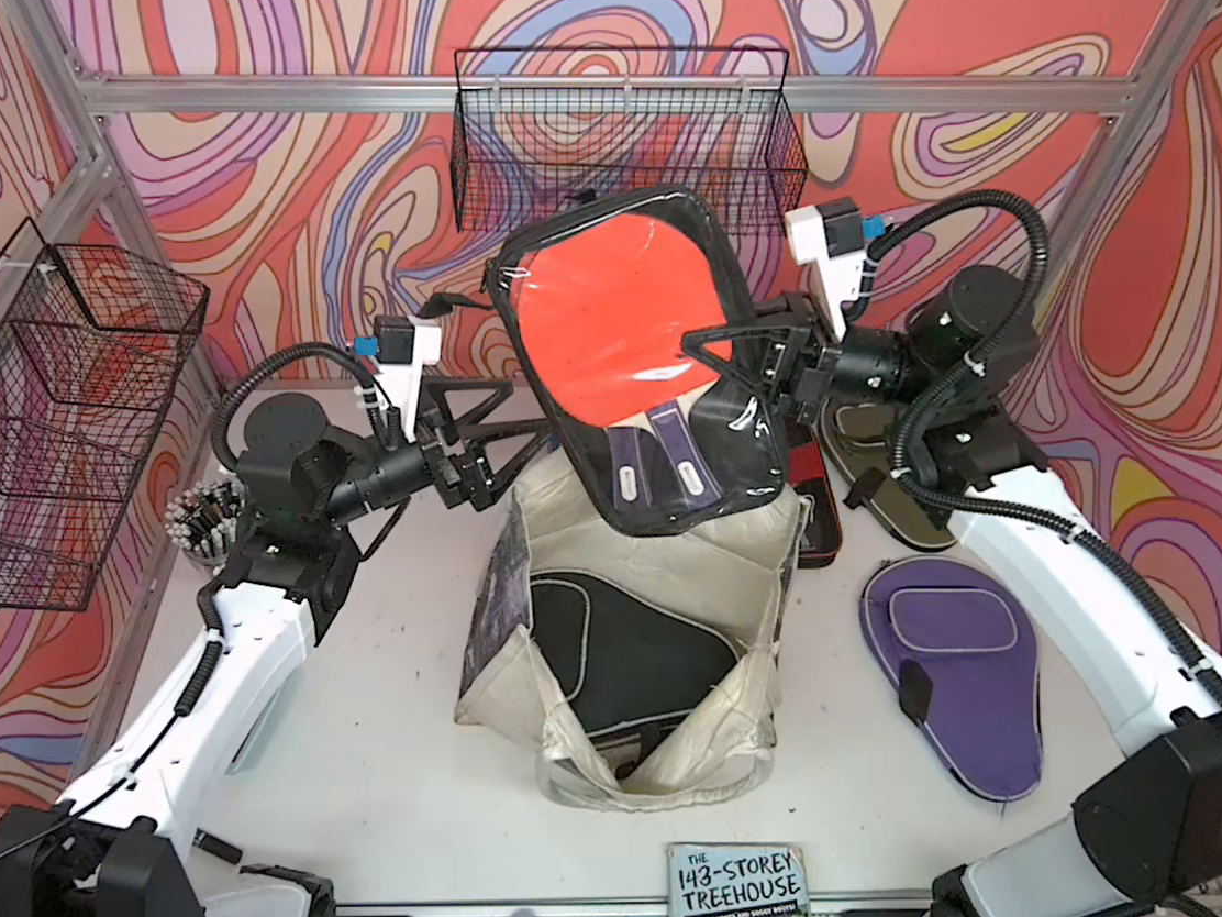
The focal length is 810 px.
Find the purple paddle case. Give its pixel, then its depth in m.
(957, 653), 0.918 m
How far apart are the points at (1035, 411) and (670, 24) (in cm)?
73.2
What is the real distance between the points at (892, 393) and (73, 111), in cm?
90.4
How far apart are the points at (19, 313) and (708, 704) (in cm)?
73.8
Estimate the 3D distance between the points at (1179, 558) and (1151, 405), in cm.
17.4
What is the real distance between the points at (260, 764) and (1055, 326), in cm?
113.9
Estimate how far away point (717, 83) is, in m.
0.901
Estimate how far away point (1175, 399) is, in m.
0.875
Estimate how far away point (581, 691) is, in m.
0.827
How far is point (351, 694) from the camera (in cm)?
90.3
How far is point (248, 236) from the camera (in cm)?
106.2
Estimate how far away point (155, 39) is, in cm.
87.1
